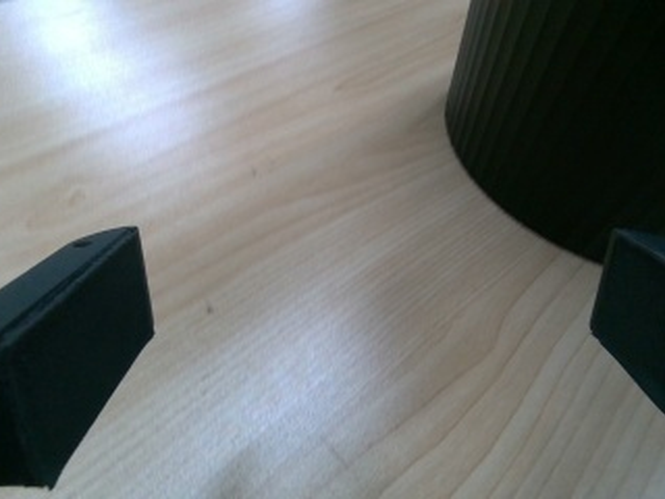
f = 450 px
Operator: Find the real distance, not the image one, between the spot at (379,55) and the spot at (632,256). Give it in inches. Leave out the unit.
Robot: 10.2
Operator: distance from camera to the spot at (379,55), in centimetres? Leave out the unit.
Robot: 30.4
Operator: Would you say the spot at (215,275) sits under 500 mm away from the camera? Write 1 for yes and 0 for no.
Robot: 1
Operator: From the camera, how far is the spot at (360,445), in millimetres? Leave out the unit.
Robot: 156
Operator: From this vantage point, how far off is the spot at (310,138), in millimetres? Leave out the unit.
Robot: 249
